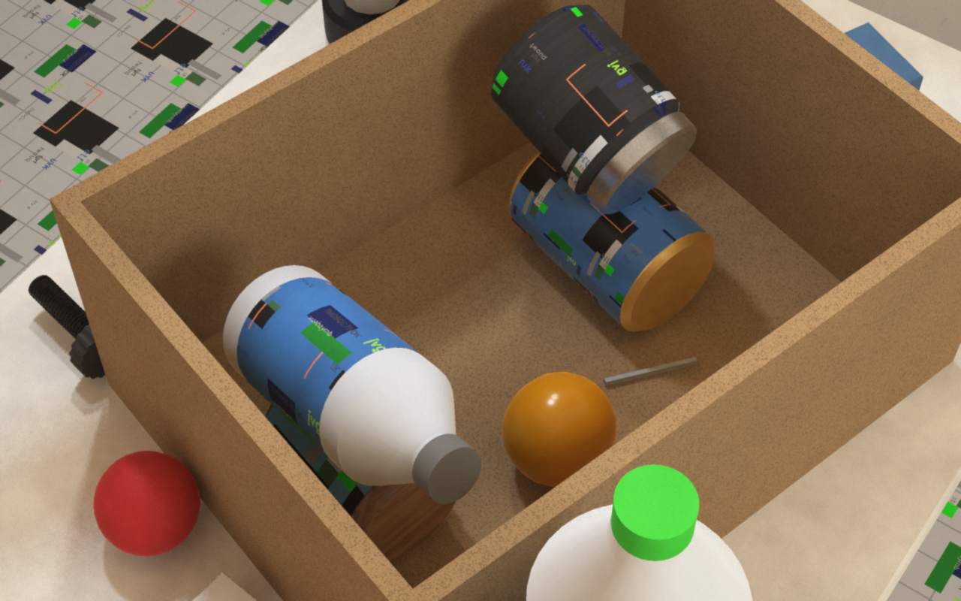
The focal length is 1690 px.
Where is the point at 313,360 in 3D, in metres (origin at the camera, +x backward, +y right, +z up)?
(-0.814, -0.081, -0.029)

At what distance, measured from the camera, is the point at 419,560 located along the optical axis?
3.026 ft

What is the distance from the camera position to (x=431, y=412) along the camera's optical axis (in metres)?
0.790

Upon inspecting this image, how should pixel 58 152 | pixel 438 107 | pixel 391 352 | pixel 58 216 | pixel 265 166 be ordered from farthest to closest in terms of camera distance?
pixel 58 152, pixel 438 107, pixel 265 166, pixel 58 216, pixel 391 352

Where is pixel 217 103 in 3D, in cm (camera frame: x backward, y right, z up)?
(-112.7, -17.6, 13.1)

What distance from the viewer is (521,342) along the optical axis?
1009 millimetres

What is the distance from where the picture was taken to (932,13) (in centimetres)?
155.9

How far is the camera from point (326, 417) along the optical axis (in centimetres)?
79.9

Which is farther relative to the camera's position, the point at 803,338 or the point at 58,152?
the point at 58,152

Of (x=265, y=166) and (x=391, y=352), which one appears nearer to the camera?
(x=391, y=352)

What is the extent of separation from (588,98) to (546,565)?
342mm

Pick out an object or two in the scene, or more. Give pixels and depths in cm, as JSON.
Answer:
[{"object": "bottle", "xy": [349, 384], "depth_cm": 79.5}, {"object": "jar", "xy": [591, 107], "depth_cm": 91.7}]

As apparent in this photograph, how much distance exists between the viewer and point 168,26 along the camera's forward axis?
226.8 centimetres

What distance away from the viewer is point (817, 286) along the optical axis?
3.390ft

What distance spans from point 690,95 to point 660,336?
0.161m

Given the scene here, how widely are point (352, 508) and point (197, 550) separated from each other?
10.7 centimetres

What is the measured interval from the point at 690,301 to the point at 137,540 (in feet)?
1.178

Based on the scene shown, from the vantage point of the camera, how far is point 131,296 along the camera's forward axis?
821mm
